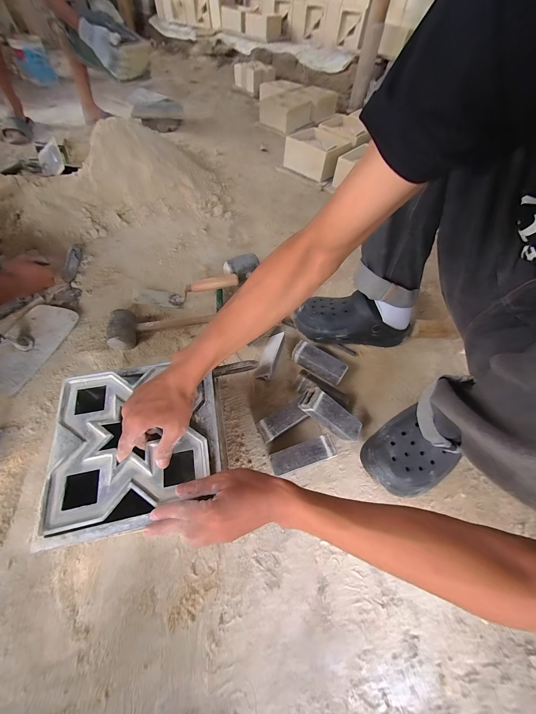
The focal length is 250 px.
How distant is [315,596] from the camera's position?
1.205 feet

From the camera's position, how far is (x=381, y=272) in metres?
0.476

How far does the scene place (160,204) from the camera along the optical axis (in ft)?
2.903

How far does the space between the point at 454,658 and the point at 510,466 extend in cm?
39.1

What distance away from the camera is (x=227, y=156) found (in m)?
1.125

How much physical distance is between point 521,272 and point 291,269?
11.88 inches

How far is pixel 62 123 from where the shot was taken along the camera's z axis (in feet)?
3.923

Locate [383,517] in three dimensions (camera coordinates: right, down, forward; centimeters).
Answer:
(12.6, 17.4, 26.8)

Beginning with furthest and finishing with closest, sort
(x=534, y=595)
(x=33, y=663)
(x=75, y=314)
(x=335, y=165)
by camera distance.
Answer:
(x=335, y=165) > (x=75, y=314) > (x=33, y=663) > (x=534, y=595)

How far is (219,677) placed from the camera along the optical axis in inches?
12.91

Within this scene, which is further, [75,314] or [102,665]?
[75,314]

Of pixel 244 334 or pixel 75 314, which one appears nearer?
pixel 244 334

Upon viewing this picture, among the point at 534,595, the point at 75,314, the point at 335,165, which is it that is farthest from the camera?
the point at 335,165

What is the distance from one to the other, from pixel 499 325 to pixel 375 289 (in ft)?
0.660

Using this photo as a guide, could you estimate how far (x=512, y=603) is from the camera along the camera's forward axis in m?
0.201

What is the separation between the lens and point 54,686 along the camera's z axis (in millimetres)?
321

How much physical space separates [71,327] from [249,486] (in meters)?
0.575

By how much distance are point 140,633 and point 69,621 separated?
10.3cm

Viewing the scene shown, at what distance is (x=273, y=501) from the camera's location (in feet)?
0.952

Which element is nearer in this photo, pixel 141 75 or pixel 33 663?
pixel 33 663

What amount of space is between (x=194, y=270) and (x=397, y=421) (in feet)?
2.180

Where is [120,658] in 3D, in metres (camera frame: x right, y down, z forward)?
(-0.200, 0.409, 0.336)

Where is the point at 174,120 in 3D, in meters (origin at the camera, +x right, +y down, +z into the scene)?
(-0.479, -1.210, 1.265)
